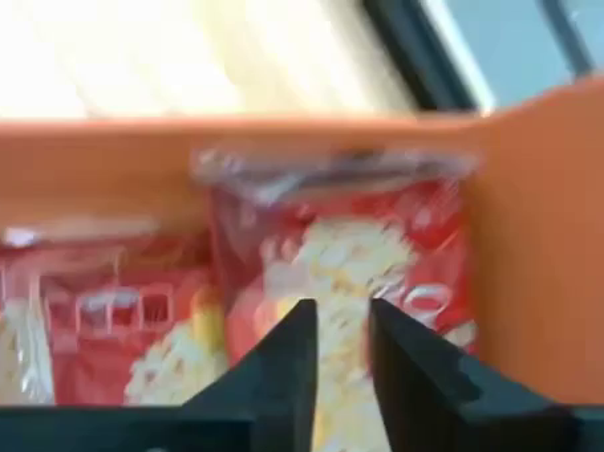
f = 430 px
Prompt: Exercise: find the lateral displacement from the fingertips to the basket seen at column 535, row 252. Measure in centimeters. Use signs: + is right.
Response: 6.9

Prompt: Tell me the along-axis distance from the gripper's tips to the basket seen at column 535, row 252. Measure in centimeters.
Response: 4.2

